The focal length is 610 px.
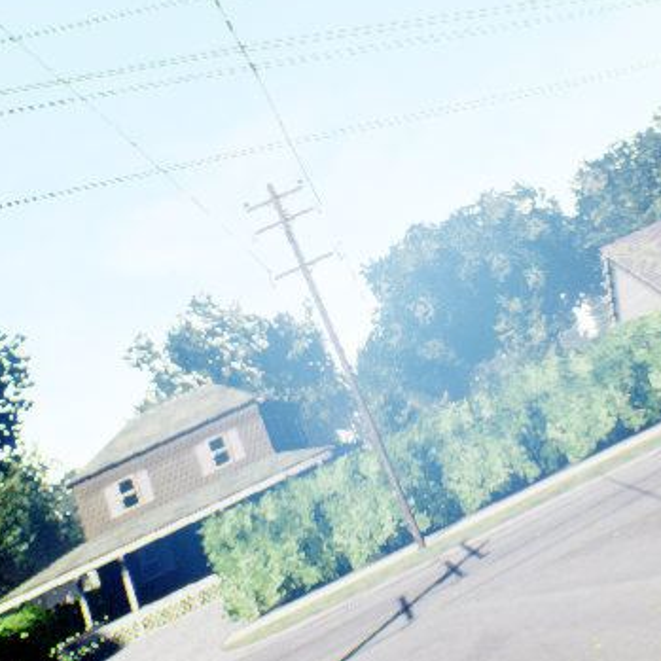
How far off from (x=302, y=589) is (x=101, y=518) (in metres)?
16.3

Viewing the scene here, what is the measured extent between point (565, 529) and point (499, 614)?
3.58 meters

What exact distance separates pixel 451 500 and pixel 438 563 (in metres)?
4.18

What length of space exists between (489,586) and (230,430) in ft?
76.3

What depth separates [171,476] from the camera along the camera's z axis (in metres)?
33.5

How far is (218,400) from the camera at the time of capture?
113 ft

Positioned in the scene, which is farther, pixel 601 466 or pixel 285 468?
pixel 285 468

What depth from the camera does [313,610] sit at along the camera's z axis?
16.6m

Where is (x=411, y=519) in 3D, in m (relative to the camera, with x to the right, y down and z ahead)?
(2.40, 5.20, 17.79)

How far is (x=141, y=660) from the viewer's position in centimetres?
2355

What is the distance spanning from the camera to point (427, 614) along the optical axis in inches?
463

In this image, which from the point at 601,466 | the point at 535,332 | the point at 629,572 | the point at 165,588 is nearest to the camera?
the point at 629,572

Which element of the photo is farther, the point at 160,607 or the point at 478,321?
the point at 478,321

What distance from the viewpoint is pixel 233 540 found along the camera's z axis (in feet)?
65.9

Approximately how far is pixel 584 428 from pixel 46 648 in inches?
947

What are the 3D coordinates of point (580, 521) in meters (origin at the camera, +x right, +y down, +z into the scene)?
(5.19, 3.85, 12.62)

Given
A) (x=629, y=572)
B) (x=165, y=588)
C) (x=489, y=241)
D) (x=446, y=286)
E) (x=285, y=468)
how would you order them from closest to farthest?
(x=629, y=572)
(x=285, y=468)
(x=165, y=588)
(x=446, y=286)
(x=489, y=241)

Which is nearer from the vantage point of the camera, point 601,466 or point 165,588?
point 601,466

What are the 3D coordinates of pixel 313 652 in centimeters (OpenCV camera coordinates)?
(-24, 630, 1318)

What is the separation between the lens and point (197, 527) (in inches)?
1295

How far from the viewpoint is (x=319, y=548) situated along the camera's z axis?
19487mm

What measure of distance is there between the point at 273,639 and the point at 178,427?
19.2 metres

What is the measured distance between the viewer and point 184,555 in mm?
32801
